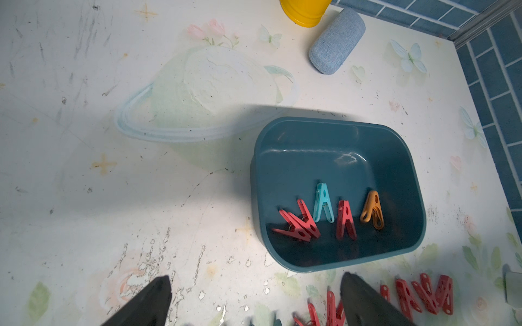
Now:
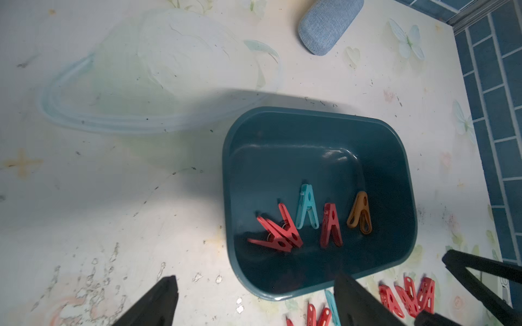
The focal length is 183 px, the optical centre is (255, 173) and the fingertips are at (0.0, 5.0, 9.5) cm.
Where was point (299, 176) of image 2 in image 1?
[315, 176]
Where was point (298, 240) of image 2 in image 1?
[316, 231]
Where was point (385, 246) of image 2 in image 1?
[396, 241]
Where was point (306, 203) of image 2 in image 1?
[321, 200]
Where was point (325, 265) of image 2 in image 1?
[341, 253]
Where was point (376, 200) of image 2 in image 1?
[387, 199]
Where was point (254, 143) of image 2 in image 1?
[275, 148]
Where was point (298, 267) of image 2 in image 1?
[317, 253]
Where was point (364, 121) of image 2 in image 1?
[370, 127]
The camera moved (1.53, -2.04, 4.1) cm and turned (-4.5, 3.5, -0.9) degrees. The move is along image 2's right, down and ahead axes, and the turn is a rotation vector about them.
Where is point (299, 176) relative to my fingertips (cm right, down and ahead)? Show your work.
Same point in image 1: (315, 176)
Lens distortion: small, but non-square pixels can throw off triangulation
Depth ≈ 25.3 cm
Right of the camera = (x - centre x) * depth / focal length = (299 - 255) * 25.3 / 183 = 6.1 cm
Down from the camera = (y - centre y) * depth / focal length = (176 - 173) * 25.3 / 183 = 0.4 cm
Offset = (right, down, depth) - fingertips = (6.1, 0.4, 25.3) - (0.0, 5.0, 9.5) = (6.1, -4.6, 15.8) cm
Between the fingers? no
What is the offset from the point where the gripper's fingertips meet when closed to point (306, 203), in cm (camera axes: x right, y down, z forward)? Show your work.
Same point in image 1: (321, 200)
Lens distortion: small
Corrected for the turn = (321, 200) rotated by (4.5, -3.5, 0.9) degrees = (308, 186)
Shift in y = 186 - 203 = -17 px
Pixels from centre = 186 - 173 = 13 px
Depth = (focal length * move down - pixels from centre * move ahead) / shift = (183 * (-2.04) - 13 * 4.1) / (-17) = (-373.32 - 53.3) / (-17) = -426.62 / (-17) = 25.1 cm
Right of the camera ≈ 7.0 cm
Down from the camera ≈ 3.9 cm
Offset = (right, down, depth) - fingertips = (7.0, 3.9, 25.1) - (0.0, 5.0, 9.5) = (7.0, -1.1, 15.6) cm
Between the fingers? no
